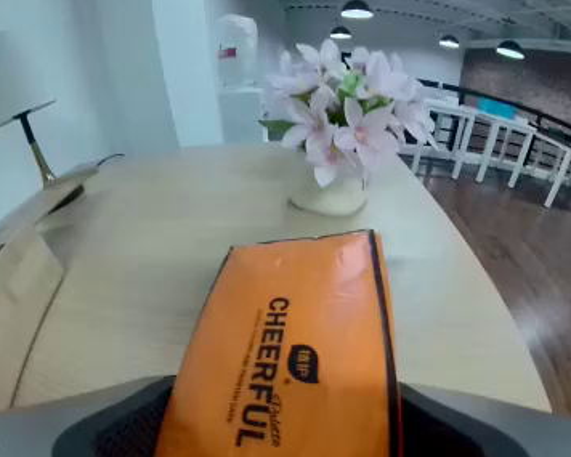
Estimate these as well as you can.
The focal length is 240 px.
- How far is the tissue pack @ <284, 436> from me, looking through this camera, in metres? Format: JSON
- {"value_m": 0.064}
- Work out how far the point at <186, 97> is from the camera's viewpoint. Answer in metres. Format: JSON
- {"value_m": 0.927}
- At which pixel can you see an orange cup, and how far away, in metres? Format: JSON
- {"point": null, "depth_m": null}
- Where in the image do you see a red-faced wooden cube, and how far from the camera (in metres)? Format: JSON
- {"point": null, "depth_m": null}
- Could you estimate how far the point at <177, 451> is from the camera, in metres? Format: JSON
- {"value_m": 0.062}
